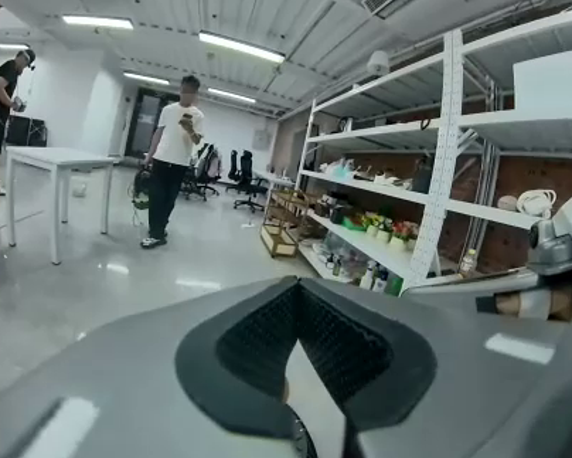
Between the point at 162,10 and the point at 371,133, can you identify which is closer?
the point at 371,133

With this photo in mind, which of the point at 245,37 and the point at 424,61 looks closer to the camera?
the point at 424,61

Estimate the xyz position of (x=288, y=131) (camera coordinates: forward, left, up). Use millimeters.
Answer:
(5161, -43, 2541)

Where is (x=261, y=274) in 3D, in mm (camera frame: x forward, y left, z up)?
(2044, 231, -429)

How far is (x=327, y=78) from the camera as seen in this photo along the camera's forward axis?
130.35 inches

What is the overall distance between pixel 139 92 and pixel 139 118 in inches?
28.58

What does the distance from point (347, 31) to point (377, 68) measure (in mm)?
1114

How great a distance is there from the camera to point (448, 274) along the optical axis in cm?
124.5

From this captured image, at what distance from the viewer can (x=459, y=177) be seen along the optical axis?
134.2cm

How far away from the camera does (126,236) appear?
197.4 centimetres

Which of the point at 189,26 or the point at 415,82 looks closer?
the point at 415,82

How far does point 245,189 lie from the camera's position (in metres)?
4.256

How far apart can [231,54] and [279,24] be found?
1451 millimetres

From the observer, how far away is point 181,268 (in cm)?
178.9

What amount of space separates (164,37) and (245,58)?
1.515m

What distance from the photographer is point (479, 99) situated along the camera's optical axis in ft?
3.473

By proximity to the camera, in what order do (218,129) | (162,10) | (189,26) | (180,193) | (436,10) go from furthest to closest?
1. (218,129)
2. (180,193)
3. (189,26)
4. (162,10)
5. (436,10)

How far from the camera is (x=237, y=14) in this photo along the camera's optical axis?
1.849 meters

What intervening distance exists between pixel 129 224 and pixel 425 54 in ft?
12.520

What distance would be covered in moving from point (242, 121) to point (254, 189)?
2265 millimetres

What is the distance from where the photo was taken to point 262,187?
4.410m

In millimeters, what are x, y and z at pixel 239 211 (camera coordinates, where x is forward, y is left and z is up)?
(4115, 894, 313)

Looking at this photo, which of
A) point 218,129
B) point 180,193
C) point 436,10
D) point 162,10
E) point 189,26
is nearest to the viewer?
point 436,10
